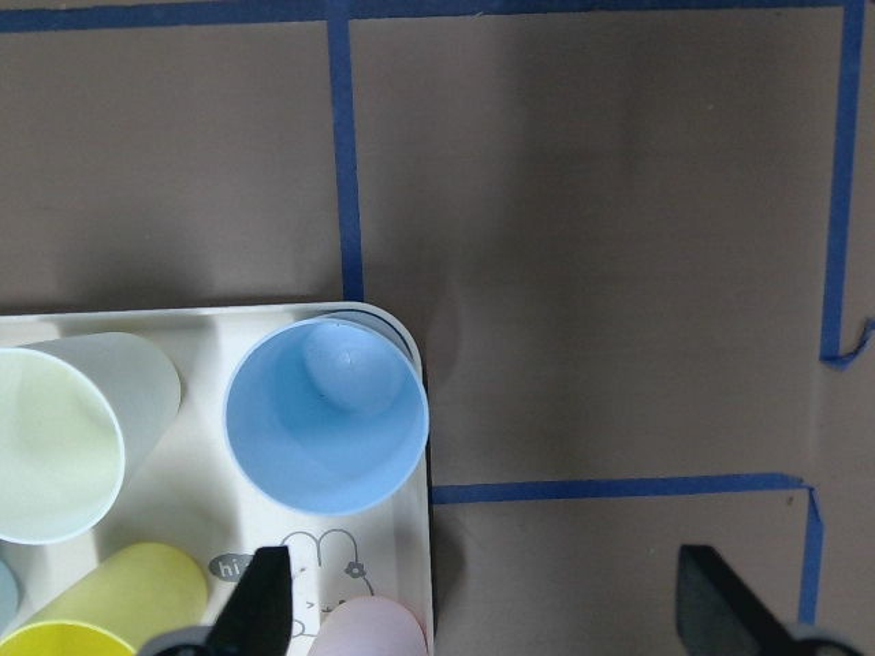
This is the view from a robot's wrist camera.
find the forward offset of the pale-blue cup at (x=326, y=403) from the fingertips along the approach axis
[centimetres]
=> 15.9 cm more.
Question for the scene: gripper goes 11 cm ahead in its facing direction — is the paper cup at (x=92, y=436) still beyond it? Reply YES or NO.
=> YES
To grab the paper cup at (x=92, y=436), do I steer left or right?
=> I'd say left.
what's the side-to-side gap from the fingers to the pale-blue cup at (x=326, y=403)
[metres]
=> About 0.071 m left, I think.
